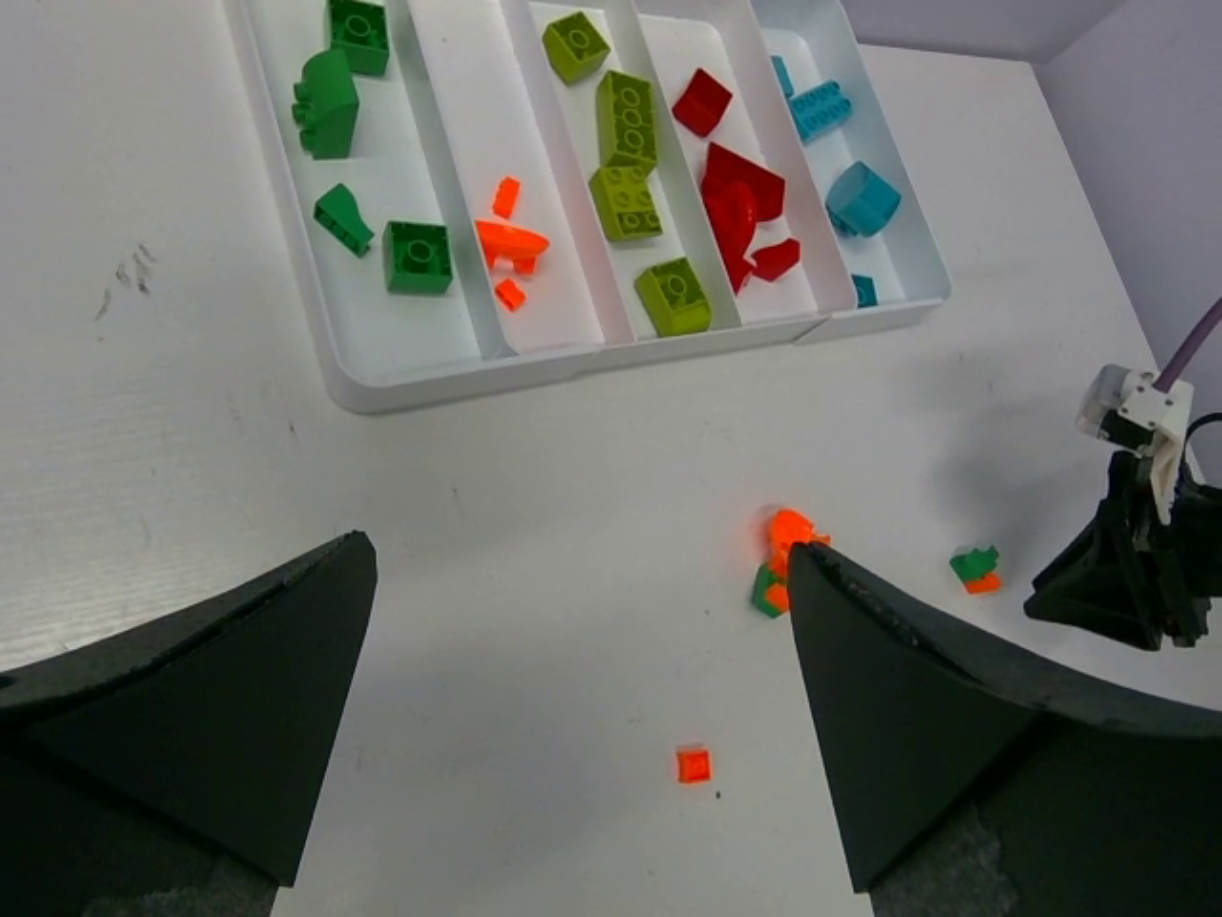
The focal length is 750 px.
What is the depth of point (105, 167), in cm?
35.9
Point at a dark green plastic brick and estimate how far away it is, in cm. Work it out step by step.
Pixel: (367, 42)
Edges: (331, 38), (386, 38)
Size in the image = 386 - 331 = 55 px
Actual size ≈ 3.1 cm
Depth = focal length · actual size / size in the image = 750 · 3.1 / 55 = 42.3 cm
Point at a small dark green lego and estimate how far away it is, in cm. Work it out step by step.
Pixel: (413, 249)
Edges: (417, 224), (417, 293)
Size in the image = 293 - 224 = 69 px
Actual size ≈ 3.8 cm
Depth = focal length · actual size / size in the image = 750 · 3.8 / 69 = 41.3 cm
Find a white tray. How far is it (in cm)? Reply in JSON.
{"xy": [468, 109], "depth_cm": 45.5}
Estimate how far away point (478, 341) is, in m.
0.416
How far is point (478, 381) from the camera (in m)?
0.388
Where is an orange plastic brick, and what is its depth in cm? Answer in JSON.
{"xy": [506, 195], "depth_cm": 44.4}
